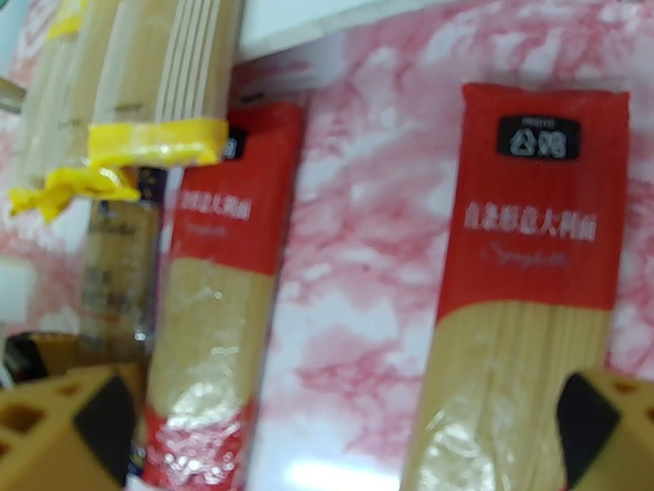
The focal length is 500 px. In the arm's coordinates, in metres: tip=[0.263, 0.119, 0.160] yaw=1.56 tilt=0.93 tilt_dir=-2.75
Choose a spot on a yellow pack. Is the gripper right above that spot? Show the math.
Yellow pack: pixel (165, 78)
Where the gripper would land: (491, 373)
Gap right in the image ~ -0.142 m
Gap up in the image ~ 0.149 m
Image right, in the arm's axes = (cos(yaw), sin(yaw)) = (cos(1.56), sin(1.56)) = (0.011, 1.000)
Image up, in the arm's axes = (-sin(yaw), cos(yaw)) = (-1.000, 0.011)
Move = gap right * image right + gap up * image up = -0.142 * (0.011, 1.000) + 0.149 * (-1.000, 0.011) = (-0.151, -0.140) m
Goal = tip + move = (0.263, 0.119) + (-0.151, -0.140) = (0.112, -0.021) m
Length of the move = sqrt((-0.151)**2 + (-0.140)**2) = 0.206 m
Lined up (within 0.02 m)? 0.206 >= 0.02, so no
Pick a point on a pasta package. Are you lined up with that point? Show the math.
Pasta package: pixel (536, 238)
Where the gripper would land: (491, 373)
Gap right in the image ~ 0.024 m
Gap up in the image ~ 0.058 m
Image right, in the arm's axes = (cos(yaw), sin(yaw)) = (cos(1.56), sin(1.56)) = (0.011, 1.000)
Image up, in the arm's axes = (-sin(yaw), cos(yaw)) = (-1.000, 0.011)
Move = gap right * image right + gap up * image up = 0.024 * (0.011, 1.000) + 0.058 * (-1.000, 0.011) = (-0.058, 0.025) m
Goal = tip + move = (0.263, 0.119) + (-0.058, 0.025) = (0.205, 0.144) m
Length of the move = sqrt((-0.058)**2 + 0.025**2) = 0.063 m
Lined up (within 0.02 m)? 0.063 >= 0.02, so no
